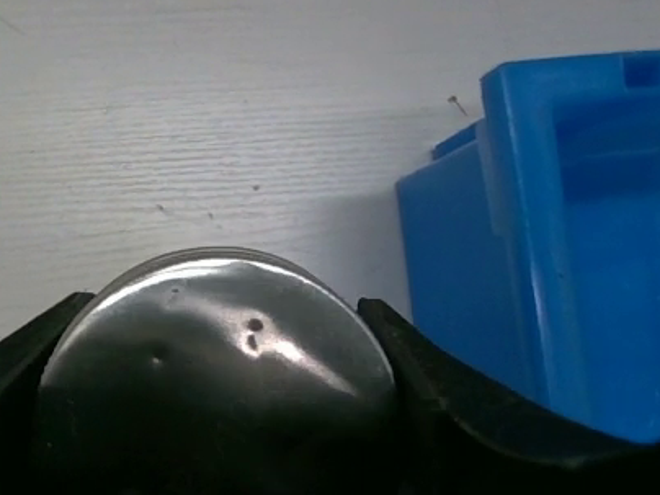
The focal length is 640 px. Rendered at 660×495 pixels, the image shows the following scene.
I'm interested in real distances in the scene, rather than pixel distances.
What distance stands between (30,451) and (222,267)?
0.039 metres

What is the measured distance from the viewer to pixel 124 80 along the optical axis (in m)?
0.238

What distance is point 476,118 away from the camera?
10.64 inches

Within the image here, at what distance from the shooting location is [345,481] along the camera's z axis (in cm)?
9.4

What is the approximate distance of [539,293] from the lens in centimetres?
15.1

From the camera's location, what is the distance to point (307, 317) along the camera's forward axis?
96 millimetres

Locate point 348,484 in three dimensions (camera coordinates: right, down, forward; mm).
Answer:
(3, 34, 94)

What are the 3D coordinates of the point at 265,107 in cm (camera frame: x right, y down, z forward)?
(-2.6, -5.5, 25.0)

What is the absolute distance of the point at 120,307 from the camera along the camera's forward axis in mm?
92

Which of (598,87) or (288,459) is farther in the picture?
(598,87)

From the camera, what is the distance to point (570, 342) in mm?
152

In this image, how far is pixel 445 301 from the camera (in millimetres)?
222

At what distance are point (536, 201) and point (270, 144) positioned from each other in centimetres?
12.4

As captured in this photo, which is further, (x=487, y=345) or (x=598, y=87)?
(x=487, y=345)

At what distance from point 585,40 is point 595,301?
0.110m

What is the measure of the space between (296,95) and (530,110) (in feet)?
0.398

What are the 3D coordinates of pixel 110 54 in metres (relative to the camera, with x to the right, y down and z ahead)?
(-0.084, -0.074, 0.237)

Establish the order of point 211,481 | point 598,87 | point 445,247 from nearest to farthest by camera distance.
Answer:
1. point 211,481
2. point 598,87
3. point 445,247

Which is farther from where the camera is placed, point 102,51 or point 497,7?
point 497,7

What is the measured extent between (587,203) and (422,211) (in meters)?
0.085

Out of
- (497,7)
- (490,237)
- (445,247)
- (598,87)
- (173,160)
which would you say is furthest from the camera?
(497,7)

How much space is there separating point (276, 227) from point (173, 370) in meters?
0.162

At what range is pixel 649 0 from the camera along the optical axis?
0.291m
